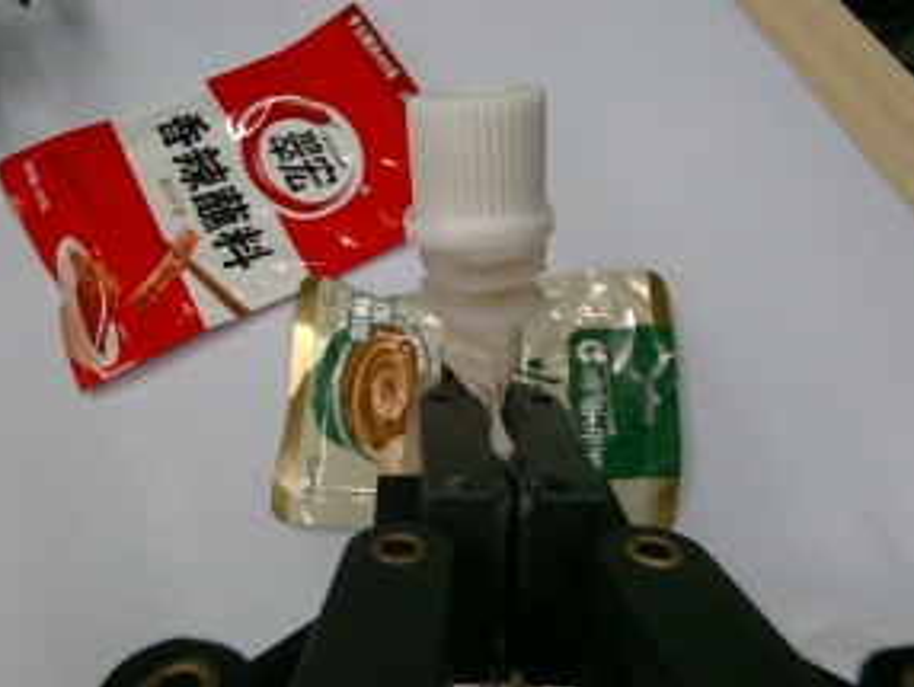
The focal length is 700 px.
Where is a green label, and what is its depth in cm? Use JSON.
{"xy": [624, 362], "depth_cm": 32.2}
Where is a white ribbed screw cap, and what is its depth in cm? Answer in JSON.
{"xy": [477, 129], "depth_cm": 8.8}
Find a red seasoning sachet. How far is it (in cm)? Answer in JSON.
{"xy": [218, 196], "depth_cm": 37.1}
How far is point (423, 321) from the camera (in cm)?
32.7
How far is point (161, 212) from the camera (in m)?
0.36
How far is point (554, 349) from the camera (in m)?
0.33
